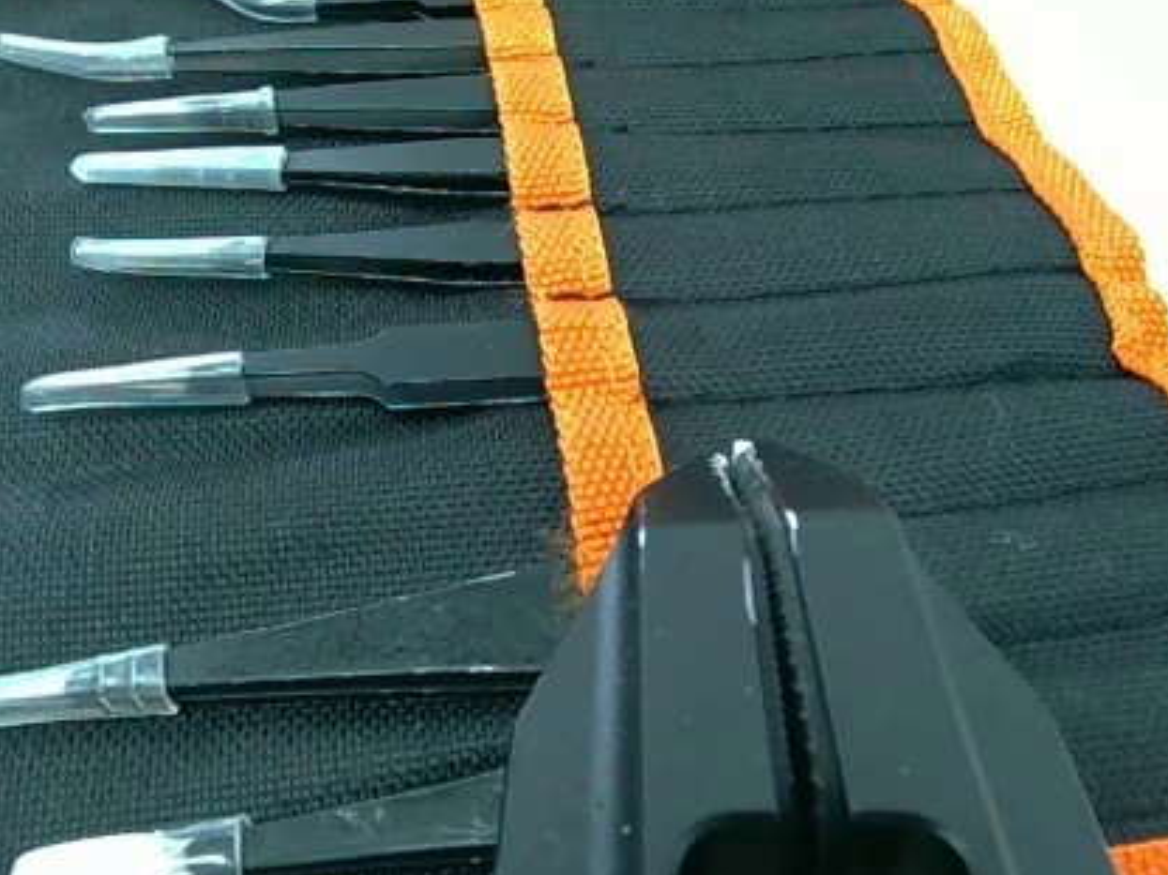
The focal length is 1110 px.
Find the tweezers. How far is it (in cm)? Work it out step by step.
Location: (448, 361)
Opposite edges: (20, 394), (540, 360)
Size in pixels = √((540 - 20)² + (394 - 360)²) = 521 px
Actual size ≈ 5.7 cm
Depth = focal length · actual size / size in pixels = 1110 · 5.7 / 521 = 12.1 cm
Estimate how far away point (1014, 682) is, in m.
0.07
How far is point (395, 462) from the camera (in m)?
0.12
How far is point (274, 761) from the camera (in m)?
0.10
